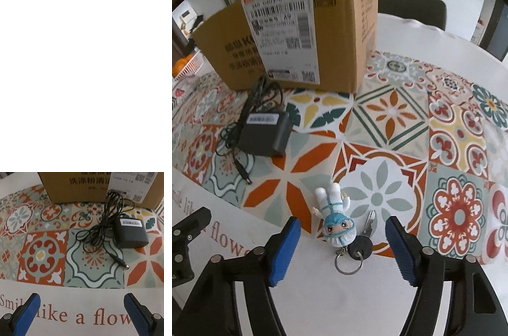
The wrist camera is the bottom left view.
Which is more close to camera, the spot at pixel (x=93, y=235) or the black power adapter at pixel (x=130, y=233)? the black power adapter at pixel (x=130, y=233)
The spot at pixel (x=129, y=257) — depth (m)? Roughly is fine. 0.16 metres
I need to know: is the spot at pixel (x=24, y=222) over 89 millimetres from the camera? yes
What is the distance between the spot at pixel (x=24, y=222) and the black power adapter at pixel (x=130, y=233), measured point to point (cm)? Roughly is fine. 22 centimetres
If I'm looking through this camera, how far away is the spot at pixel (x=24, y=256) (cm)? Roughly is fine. 19 centimetres
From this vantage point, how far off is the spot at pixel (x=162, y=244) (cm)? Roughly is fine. 16 centimetres
